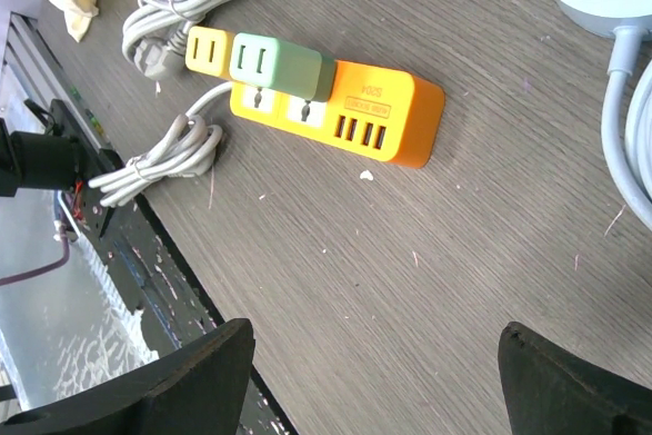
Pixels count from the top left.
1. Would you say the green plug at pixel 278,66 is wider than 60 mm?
no
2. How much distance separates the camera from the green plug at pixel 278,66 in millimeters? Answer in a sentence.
From the look of it, the green plug at pixel 278,66 is 250 mm from the camera.
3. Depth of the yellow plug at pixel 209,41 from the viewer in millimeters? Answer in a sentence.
The yellow plug at pixel 209,41 appears at a camera distance of 282 mm.
